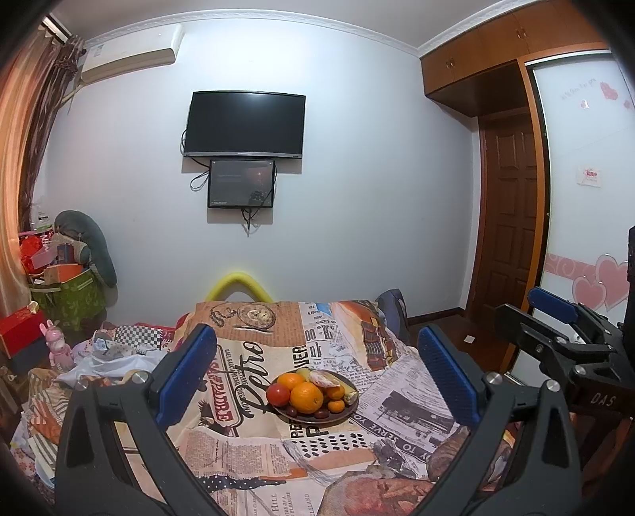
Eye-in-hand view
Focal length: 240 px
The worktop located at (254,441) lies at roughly 13.0 in from the camera.
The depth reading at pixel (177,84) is 43.5 in.
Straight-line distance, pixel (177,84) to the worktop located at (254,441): 72.4 in.
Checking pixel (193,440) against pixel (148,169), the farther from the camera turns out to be pixel (148,169).
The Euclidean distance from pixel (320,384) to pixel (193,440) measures 10.6 in.
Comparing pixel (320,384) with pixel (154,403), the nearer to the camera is pixel (154,403).
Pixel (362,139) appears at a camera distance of 61.3 in.
